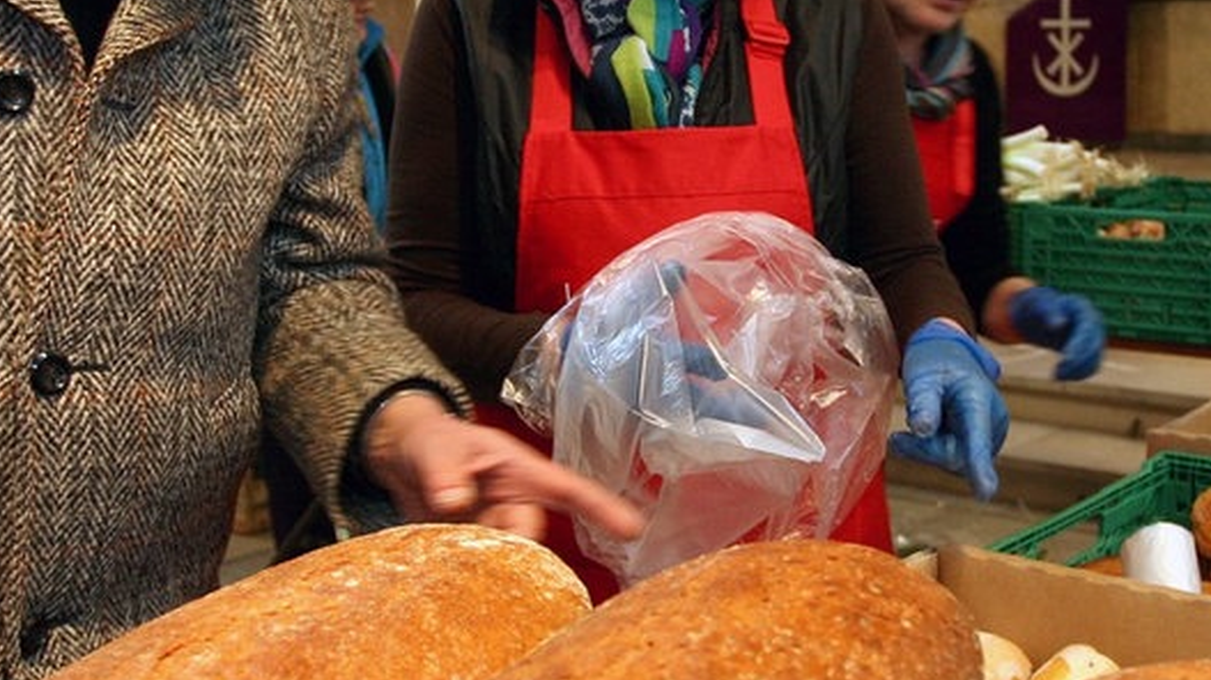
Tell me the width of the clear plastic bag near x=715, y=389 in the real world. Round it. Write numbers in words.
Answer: twenty-one centimetres
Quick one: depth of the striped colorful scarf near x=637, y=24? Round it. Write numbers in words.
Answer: one hundred eighty-six centimetres
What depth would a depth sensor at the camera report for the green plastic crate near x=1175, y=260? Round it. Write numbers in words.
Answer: three hundred eighty-six centimetres
